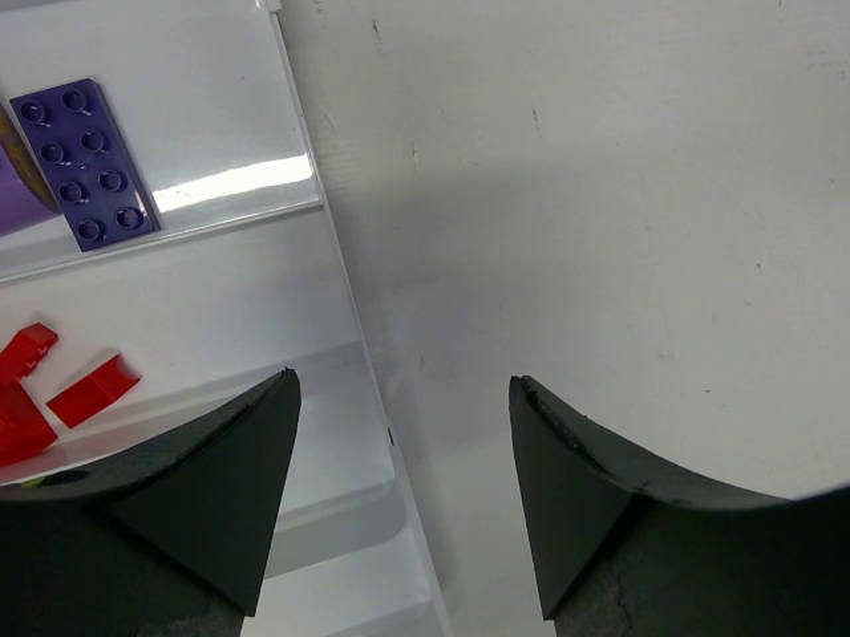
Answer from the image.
Does the purple plate located at [85, 159] fit in 2 cm of space side to side? No.
